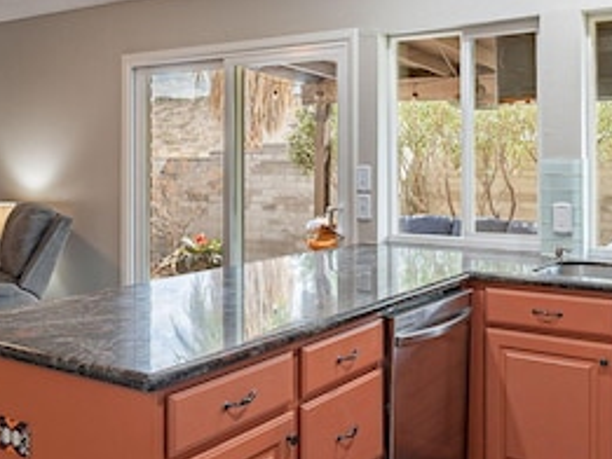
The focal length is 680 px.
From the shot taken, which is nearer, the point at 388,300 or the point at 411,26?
the point at 388,300

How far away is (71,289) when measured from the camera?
16.5 feet

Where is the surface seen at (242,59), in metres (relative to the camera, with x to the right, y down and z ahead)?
(-0.37, -1.03, 4.06)

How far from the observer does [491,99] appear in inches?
131

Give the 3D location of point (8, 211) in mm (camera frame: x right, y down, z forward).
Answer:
(-2111, -157, 5170)

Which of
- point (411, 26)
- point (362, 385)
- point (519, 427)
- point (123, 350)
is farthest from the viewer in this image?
point (411, 26)

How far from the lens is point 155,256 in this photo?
469 cm

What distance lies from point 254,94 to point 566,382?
249 centimetres

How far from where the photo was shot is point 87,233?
4.90 m

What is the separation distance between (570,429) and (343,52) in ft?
7.16

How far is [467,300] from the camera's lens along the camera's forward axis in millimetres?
2571

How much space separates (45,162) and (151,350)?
13.0 ft

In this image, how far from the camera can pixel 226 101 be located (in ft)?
13.6

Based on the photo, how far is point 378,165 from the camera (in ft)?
11.7

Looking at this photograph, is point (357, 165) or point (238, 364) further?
point (357, 165)

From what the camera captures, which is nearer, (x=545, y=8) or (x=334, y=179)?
(x=545, y=8)

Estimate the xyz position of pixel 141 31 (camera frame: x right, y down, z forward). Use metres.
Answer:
(-1.06, -1.31, 4.49)

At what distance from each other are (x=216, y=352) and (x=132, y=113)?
3359 millimetres

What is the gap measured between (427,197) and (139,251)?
81.8 inches

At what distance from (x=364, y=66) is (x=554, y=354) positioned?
181 cm

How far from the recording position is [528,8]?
303 centimetres

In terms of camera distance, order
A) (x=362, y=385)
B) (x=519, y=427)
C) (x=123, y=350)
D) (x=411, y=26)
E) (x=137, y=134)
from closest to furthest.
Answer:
(x=123, y=350)
(x=362, y=385)
(x=519, y=427)
(x=411, y=26)
(x=137, y=134)

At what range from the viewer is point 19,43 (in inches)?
206
